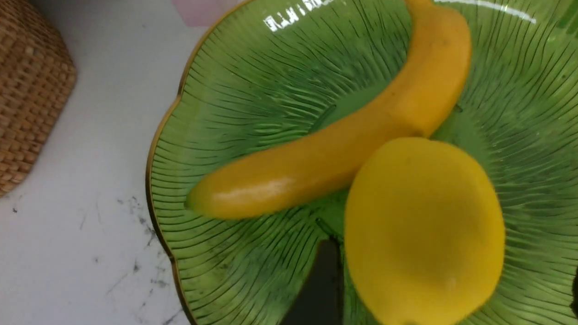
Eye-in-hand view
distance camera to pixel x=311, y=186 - 7.3 in
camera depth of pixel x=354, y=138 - 7.2 in
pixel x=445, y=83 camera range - 7.3 in
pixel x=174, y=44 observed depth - 12.5 in
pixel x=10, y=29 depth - 10.6 in
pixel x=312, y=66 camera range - 10.2 in
